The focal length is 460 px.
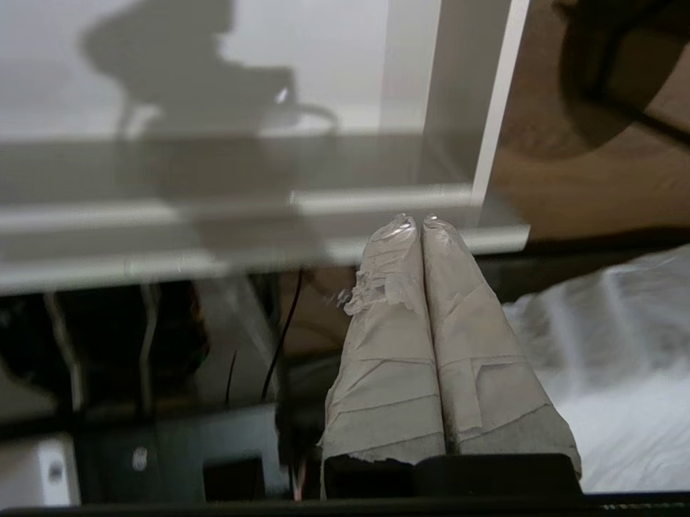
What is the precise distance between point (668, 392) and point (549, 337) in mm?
207

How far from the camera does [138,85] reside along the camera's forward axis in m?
0.474

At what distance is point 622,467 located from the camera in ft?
2.433

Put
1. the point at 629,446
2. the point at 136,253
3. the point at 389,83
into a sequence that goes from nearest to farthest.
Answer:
the point at 136,253
the point at 389,83
the point at 629,446

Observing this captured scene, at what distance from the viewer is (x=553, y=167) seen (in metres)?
1.076

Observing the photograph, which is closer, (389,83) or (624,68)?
(389,83)

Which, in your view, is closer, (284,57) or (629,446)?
(284,57)

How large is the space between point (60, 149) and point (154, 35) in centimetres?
15.0

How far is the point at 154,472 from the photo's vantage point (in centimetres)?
43.1

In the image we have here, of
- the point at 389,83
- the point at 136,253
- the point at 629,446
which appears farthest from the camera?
the point at 629,446

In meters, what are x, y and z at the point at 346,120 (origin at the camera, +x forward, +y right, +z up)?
(0.527, 0.002, 0.157)

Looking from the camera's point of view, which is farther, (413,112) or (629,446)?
(629,446)

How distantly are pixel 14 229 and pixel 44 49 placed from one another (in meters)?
0.185

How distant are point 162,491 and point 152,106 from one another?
37.4 cm

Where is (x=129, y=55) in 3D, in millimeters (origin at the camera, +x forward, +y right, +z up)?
(459, -207, 195)

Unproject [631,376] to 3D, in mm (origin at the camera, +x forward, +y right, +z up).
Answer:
(732, 477, -197)

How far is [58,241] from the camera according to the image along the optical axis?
369mm

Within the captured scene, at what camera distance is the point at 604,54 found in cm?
98.8

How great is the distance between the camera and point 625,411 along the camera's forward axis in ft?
2.361

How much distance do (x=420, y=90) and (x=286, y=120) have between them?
154mm

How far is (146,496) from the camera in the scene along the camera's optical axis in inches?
17.00

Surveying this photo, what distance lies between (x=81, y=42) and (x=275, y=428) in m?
0.406

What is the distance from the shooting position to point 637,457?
2.438 ft
